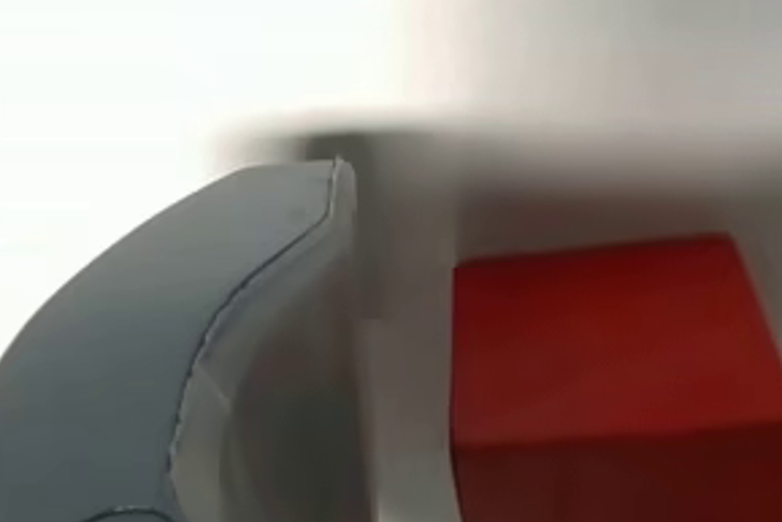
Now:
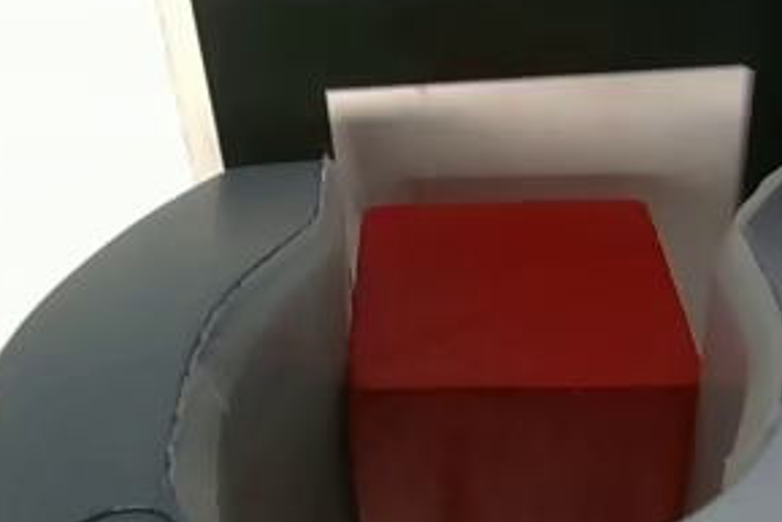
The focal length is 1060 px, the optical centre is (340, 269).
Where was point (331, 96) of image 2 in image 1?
out of view
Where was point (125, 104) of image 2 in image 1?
out of view
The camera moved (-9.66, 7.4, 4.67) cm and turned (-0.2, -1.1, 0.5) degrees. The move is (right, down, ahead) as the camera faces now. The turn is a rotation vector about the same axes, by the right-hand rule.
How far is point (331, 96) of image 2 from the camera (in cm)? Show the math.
Match in image 1: out of view, so can't triangulate
Depth ≈ 16.0 cm
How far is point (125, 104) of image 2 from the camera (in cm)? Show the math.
Match in image 1: out of view, so can't triangulate
Depth ≈ 16.5 cm
